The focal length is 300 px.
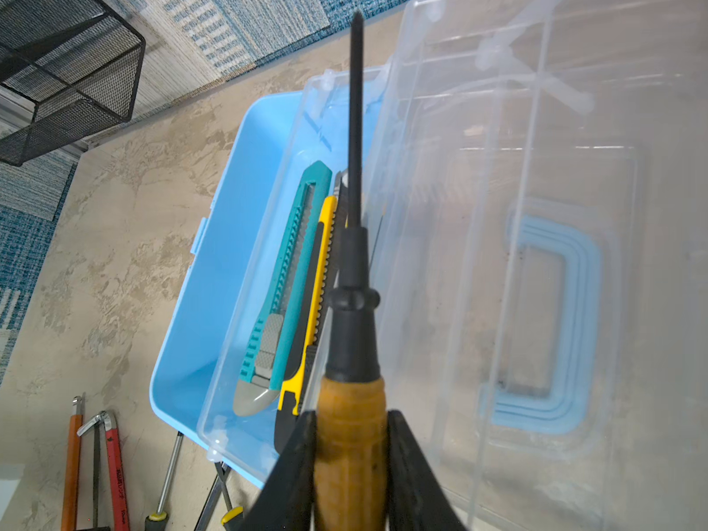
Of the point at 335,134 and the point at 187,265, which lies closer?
the point at 335,134

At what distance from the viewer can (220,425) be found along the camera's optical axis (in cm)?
17.6

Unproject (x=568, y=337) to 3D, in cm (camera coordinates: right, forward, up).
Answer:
(13.5, 19.0, -4.3)

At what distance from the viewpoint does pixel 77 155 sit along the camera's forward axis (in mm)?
636

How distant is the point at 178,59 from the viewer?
454 mm

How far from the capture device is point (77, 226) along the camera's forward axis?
538 millimetres

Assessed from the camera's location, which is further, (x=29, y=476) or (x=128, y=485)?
(x=29, y=476)

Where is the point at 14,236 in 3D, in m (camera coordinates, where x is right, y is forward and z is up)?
(-0.659, 0.575, 0.052)

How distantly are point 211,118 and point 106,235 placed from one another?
0.25 metres

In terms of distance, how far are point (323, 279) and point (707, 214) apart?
9.13 inches

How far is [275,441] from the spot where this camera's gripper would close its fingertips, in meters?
0.08

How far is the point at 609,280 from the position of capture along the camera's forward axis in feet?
0.62

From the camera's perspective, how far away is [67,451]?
36.2cm

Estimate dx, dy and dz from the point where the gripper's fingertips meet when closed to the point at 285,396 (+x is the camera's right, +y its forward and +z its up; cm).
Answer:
(-3.5, 6.8, -1.7)

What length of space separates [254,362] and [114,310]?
36.1cm

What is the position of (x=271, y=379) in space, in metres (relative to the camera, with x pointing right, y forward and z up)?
(-0.047, 0.172, -0.061)

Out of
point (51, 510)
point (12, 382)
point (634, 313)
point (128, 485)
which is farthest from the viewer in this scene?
point (12, 382)

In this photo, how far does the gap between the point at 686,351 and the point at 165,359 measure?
34.6 cm

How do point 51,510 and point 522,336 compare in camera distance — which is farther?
point 51,510

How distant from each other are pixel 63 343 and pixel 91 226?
185mm

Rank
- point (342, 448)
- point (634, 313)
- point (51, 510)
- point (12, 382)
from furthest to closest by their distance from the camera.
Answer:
point (12, 382) → point (51, 510) → point (634, 313) → point (342, 448)

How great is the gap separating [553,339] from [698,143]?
0.15 metres

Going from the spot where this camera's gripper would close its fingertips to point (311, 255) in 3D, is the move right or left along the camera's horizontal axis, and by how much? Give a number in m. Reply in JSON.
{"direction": "left", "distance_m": 0.024}

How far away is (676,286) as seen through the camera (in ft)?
0.58

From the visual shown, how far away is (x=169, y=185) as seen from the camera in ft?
1.45

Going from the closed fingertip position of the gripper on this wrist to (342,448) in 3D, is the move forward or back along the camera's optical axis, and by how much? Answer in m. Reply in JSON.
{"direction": "back", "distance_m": 0.019}

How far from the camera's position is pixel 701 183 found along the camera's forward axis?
184 mm
